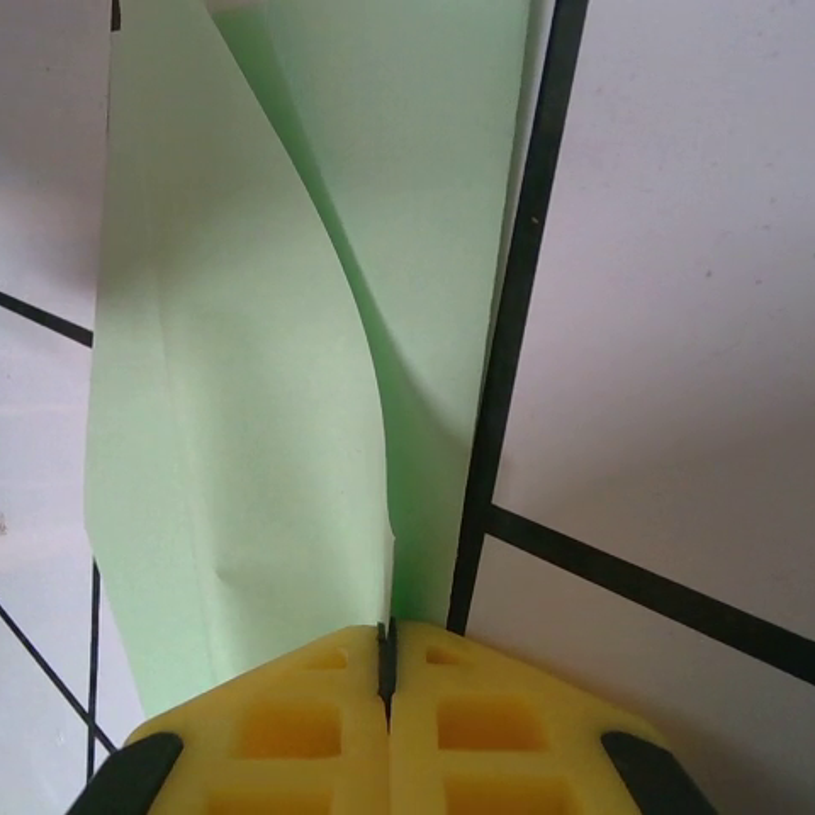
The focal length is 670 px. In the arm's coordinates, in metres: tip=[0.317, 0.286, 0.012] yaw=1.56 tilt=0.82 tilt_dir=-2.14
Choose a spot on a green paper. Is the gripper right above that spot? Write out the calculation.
Green paper: pixel (236, 474)
Spot straight below the gripper: (402, 655)
Error right in the image ≈ -0.032 m
Error up in the image ≈ 0.024 m
Image right, in the arm's axes = (cos(yaw), sin(yaw)) = (cos(1.56), sin(1.56)) = (0.011, 1.000)
Image up, in the arm's axes = (-sin(yaw), cos(yaw)) = (-1.000, 0.011)
Move = error right × image right + error up × image up = -0.032 × (0.011, 1.000) + 0.024 × (-1.000, 0.011) = (-0.024, -0.032) m
Goal = tip + move = (0.317, 0.286) + (-0.024, -0.032) = (0.293, 0.254) m
Distance to move = √((-0.024)² + (-0.032)²) = 0.040 m
Lined up (within 0.02 m)? 0.040 ≥ 0.02, so no
